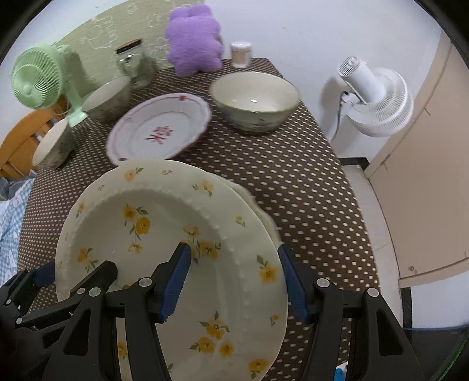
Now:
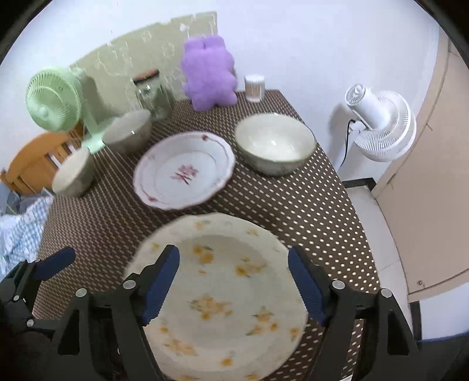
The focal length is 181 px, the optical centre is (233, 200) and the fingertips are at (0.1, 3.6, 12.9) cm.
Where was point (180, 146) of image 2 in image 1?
[157, 108]
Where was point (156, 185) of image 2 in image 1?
[130, 148]
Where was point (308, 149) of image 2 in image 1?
[291, 103]
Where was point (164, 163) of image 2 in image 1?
[140, 126]
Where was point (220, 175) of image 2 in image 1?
[194, 131]
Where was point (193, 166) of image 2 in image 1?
[168, 127]
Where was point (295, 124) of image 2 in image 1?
[278, 81]
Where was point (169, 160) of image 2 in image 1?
[146, 122]
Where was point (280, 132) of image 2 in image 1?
[262, 89]
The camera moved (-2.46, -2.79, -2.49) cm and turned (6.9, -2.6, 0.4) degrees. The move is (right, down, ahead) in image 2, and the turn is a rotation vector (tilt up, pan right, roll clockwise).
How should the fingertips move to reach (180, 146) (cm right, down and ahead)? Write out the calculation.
In image 1: (157, 108)
Lens distortion: too large to triangulate
Estimated depth ≈ 32.8 cm
Right of the camera ≈ -10.1 cm
Down from the camera ≈ -10.2 cm
From the fingertips = (right, down, depth) − fingertips = (-10.1, -10.2, 32.8) − (0.1, 3.6, 12.9) = (-10.2, -13.8, 19.9) cm
Between the fingers? no
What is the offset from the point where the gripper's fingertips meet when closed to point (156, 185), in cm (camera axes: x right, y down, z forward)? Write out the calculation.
In image 1: (130, 148)
Lens distortion: too large to triangulate
Estimated depth ≈ 29.2 cm
Right of the camera ≈ -13.2 cm
Down from the camera ≈ -2.4 cm
From the fingertips = (right, down, depth) − fingertips = (-13.2, -2.4, 29.2) − (0.1, 3.6, 12.9) = (-13.3, -6.0, 16.3) cm
Between the fingers? no
